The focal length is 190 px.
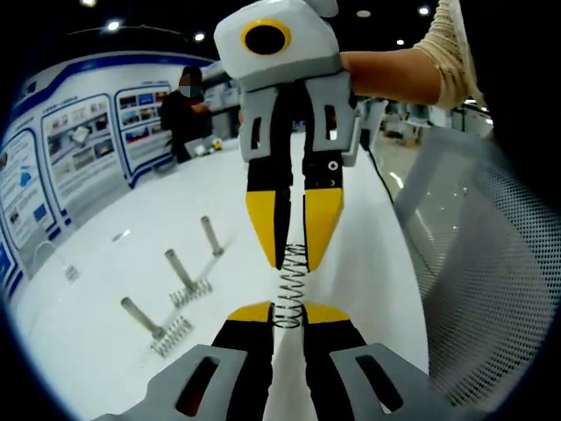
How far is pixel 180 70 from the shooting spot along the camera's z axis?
1.88m

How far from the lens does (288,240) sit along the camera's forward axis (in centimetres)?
25.5

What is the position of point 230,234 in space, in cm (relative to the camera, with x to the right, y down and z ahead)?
(-8.5, 3.1, 28.7)

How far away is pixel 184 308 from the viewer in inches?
6.62

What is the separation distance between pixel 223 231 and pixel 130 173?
2201 millimetres

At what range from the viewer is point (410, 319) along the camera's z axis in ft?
0.40

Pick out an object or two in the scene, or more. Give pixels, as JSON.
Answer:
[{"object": "spring", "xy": [289, 289]}]

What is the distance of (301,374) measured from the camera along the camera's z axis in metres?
0.10

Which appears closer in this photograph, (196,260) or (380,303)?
(380,303)

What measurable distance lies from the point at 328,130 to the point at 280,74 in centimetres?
5.2

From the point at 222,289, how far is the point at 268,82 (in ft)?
0.68

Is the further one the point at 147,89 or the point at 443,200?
the point at 147,89

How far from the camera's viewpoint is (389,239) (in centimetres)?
22.5

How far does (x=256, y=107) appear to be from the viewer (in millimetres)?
116

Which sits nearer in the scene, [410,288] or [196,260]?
[410,288]

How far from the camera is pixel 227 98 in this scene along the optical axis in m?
2.22

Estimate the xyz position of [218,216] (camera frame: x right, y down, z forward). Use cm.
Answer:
(-12.6, 0.2, 34.8)

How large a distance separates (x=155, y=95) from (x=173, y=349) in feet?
9.28
